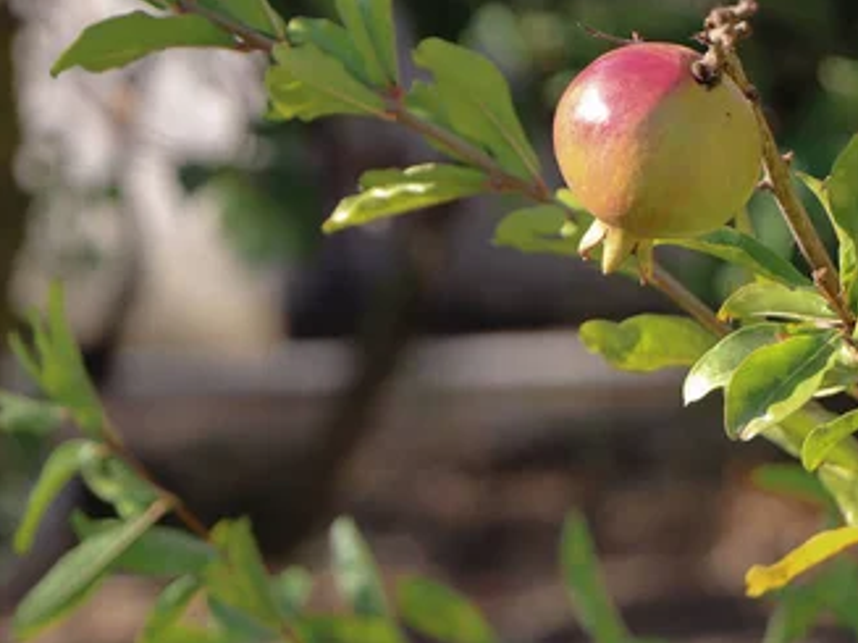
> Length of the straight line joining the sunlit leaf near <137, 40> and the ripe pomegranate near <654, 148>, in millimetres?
The segment joining the sunlit leaf near <137, 40> and the ripe pomegranate near <654, 148> has a length of 216 mm.
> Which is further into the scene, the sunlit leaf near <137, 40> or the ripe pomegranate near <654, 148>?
Of the two, the sunlit leaf near <137, 40> and the ripe pomegranate near <654, 148>, the farther is the sunlit leaf.
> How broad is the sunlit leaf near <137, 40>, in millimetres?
Width-wise, the sunlit leaf near <137, 40> comes in at 15 mm.
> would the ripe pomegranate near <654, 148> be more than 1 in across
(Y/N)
Y
